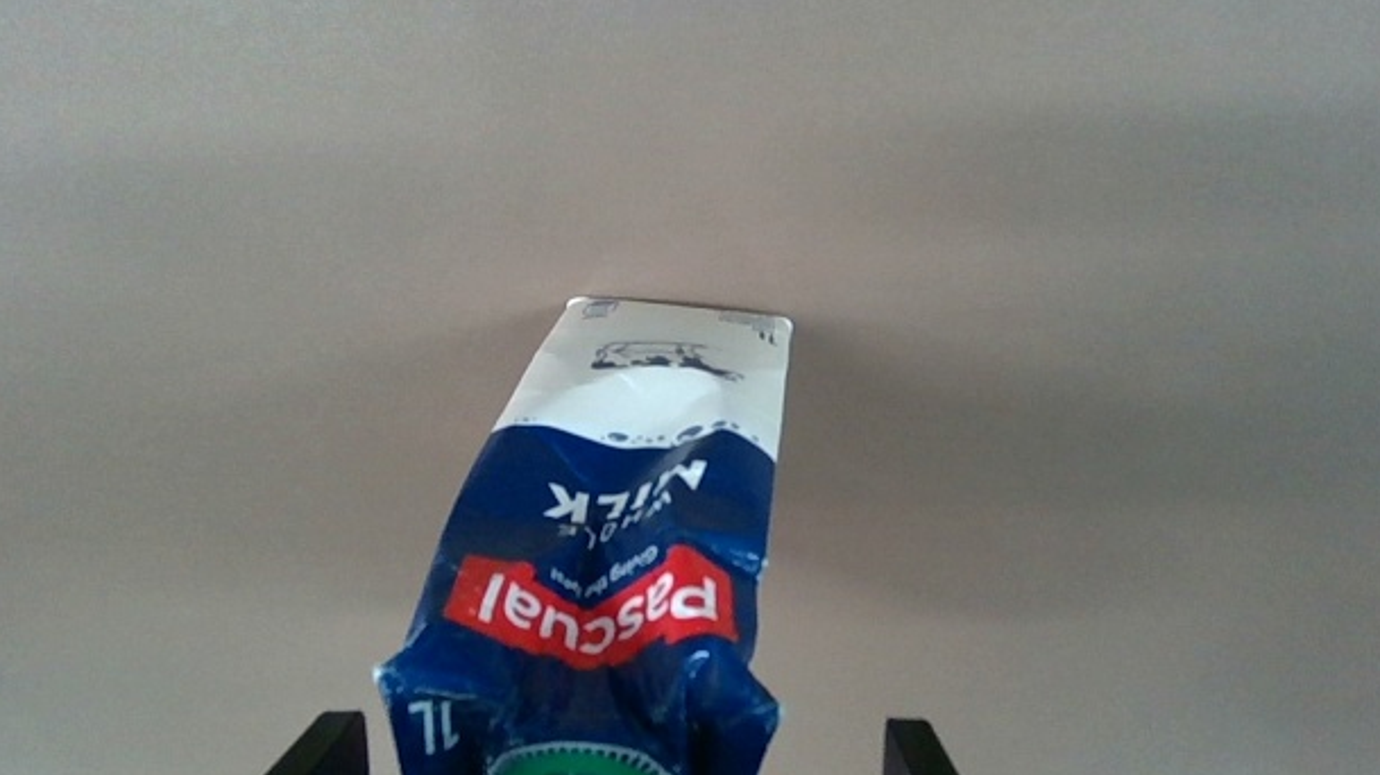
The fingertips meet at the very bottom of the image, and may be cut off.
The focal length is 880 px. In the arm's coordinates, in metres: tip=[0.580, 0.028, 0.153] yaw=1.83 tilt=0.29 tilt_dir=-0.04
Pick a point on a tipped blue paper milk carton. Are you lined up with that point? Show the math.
Tipped blue paper milk carton: at (603, 624)
Going straight down, the gripper lands at: (634, 739)
Error right in the picture ≈ -0.004 m
Error up in the picture ≈ 0.029 m
Picture right, in the arm's axes = (cos(yaw), sin(yaw)) = (cos(1.83), sin(1.83)) = (-0.256, 0.967)
Picture up, in the arm's axes = (-sin(yaw), cos(yaw)) = (-0.967, -0.256)
Move = error right × picture right + error up × picture up = -0.004 × (-0.256, 0.967) + 0.029 × (-0.967, -0.256) = (-0.027, -0.011) m
New position = tip + move = (0.580, 0.028) + (-0.027, -0.011) = (0.553, 0.017) m
Length of the move = √((-0.027)² + (-0.011)²) = 0.029 m
Lined up (within 0.02 m)? 0.029 ≥ 0.02, so no
